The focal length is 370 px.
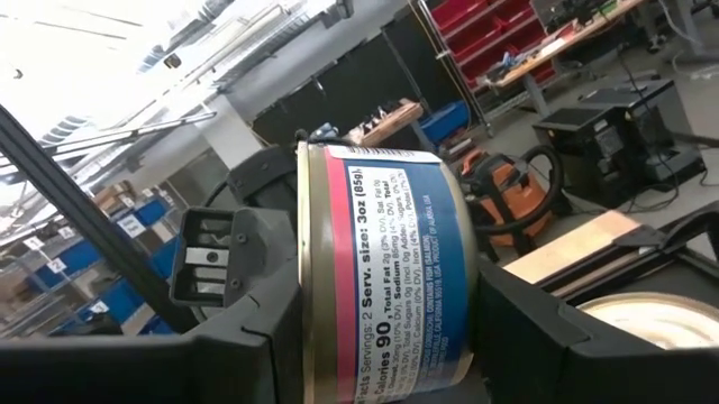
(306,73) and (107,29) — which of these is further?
(306,73)

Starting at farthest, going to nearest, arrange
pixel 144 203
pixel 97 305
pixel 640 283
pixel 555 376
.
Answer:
pixel 144 203
pixel 97 305
pixel 640 283
pixel 555 376

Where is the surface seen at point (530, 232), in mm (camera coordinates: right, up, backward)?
(984, -164, -2088)

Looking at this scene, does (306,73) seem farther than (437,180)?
Yes

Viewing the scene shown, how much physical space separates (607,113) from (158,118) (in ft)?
15.98

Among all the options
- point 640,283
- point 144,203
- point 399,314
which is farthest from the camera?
point 144,203

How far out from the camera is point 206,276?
0.694 feet

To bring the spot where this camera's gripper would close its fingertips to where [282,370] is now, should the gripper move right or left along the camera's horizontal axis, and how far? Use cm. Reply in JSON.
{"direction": "left", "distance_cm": 2.4}

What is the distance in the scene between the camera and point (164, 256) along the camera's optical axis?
408.8 cm

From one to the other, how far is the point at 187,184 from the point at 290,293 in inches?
209.58

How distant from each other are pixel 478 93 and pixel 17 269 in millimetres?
4654

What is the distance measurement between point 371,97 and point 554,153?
270.0cm

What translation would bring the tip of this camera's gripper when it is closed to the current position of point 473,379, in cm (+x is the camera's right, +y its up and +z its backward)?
(16.9, -26.1, -46.5)

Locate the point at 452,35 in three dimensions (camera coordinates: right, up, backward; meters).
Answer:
(1.014, 1.874, -3.994)

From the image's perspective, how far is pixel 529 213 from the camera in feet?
6.62

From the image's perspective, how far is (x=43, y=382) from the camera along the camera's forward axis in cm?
3.5

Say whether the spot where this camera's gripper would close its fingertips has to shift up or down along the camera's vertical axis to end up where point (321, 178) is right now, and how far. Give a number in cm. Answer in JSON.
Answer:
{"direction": "up", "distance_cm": 2.5}

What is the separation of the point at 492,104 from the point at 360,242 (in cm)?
445.8

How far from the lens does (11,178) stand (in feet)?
11.22

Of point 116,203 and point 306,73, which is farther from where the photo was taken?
point 306,73

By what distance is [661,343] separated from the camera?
44.4 centimetres

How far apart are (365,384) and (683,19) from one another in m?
3.96

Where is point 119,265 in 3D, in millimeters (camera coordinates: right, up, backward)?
(-397, -101, -592)

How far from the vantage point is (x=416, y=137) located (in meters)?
2.88

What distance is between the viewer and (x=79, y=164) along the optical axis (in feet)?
14.00

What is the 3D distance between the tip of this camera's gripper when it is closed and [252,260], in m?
0.11

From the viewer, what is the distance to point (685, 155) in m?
1.84
